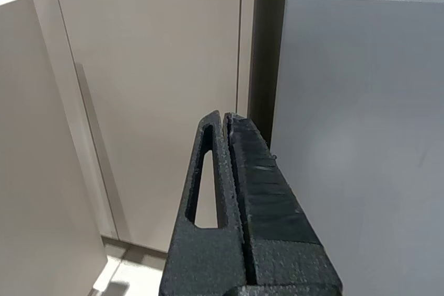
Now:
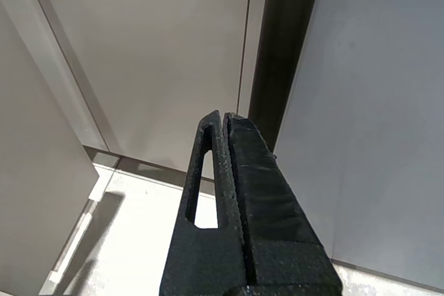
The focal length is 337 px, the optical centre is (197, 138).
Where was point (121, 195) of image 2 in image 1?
[125, 286]
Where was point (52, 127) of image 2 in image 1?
[77, 204]
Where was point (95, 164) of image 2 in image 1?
[103, 255]
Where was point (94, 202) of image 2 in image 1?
[98, 291]
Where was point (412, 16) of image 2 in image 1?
[333, 98]
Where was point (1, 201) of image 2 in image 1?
[28, 261]
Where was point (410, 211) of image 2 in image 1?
[384, 270]
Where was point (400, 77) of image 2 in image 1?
[339, 141]
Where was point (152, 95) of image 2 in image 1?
[163, 179]
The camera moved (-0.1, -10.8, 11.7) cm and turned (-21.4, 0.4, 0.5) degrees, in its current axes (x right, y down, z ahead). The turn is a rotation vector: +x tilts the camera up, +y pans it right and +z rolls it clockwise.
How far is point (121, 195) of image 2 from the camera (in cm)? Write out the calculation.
In image 1: (125, 286)
Lens distortion: small
Corrected for the turn = (125, 286) rotated by (21.4, -0.4, -0.5) degrees = (129, 152)
Parallax in y = 152 − 195 = -43 px
Pixels from centre = 152 − 138 = 14 px
Depth = (focal length × move down − pixels from centre × move ahead) / parallax = (337 × (-10.8) − 14 × 11.7) / (-43) = (-3639.6 − 163.8) / (-43) = -3803.4 / (-43) = 88.5 cm
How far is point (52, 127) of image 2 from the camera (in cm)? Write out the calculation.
In image 1: (77, 204)
Lens distortion: small
Corrected for the turn = (77, 204) rotated by (21.4, -0.4, -0.5) degrees = (75, 78)
Parallax in y = 78 − 127 = -49 px
Pixels from centre = 78 − 138 = -60 px
Depth = (focal length × move down − pixels from centre × move ahead) / parallax = (337 × (-10.8) − (-60) × 11.7) / (-49) = (-3639.6 − (-702)) / (-49) = -2937.6 / (-49) = 60.0 cm
